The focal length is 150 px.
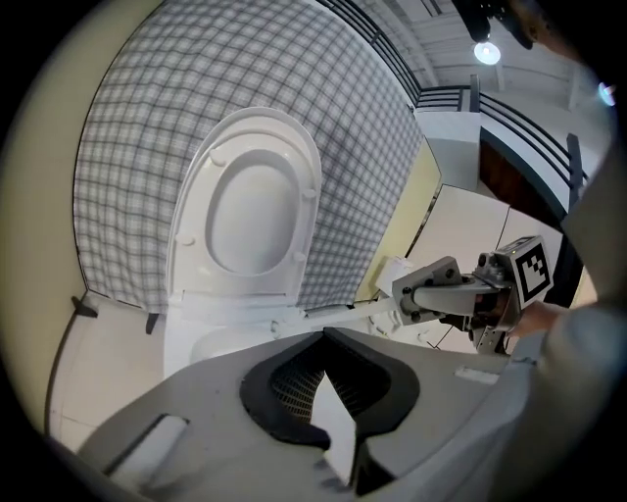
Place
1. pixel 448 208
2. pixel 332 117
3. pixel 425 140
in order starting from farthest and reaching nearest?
pixel 448 208 > pixel 425 140 > pixel 332 117

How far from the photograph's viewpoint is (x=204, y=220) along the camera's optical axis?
0.27m

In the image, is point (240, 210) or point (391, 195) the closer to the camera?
point (240, 210)

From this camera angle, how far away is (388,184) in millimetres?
943

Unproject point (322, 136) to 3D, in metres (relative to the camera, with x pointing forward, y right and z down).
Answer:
(0.564, 0.031, -0.520)

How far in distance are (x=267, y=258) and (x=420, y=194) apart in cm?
154.4

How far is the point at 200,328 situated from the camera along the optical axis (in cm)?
27.0

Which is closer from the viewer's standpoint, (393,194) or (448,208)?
(393,194)

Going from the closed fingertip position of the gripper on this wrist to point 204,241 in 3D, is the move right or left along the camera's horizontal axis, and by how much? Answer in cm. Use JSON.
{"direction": "left", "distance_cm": 25.3}

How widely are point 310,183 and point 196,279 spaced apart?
389mm

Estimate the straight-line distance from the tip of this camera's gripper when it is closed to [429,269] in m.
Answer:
0.16

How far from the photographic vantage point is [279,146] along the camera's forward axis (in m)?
0.31

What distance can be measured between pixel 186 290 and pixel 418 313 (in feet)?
1.57

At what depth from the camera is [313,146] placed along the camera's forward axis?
0.39 meters

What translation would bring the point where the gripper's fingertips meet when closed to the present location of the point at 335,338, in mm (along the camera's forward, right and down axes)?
(-23, 5, 2)

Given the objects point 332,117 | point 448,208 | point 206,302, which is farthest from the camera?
point 448,208

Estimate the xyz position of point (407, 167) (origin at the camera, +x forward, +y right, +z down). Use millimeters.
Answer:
(970, 723, -679)

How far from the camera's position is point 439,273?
15.6 centimetres

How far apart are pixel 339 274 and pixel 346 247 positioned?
0.719ft

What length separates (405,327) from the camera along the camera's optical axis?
1.08 m

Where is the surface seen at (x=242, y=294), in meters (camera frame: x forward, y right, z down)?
(0.383, -0.206, 0.118)

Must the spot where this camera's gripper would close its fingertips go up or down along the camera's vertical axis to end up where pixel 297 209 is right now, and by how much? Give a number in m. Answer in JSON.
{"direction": "up", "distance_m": 0.175}

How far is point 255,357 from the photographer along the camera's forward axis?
6.1cm

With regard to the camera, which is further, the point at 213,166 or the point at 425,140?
the point at 425,140

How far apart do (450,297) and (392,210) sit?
113.2 cm

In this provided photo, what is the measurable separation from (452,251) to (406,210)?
31.89 inches

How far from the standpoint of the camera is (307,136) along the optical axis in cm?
36.9
